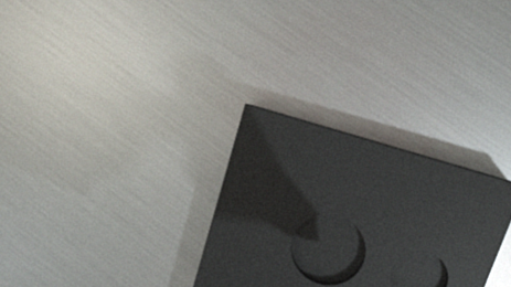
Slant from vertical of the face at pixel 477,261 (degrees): 90
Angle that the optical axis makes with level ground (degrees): 81
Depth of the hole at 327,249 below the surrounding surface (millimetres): 4
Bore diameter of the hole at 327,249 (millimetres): 30
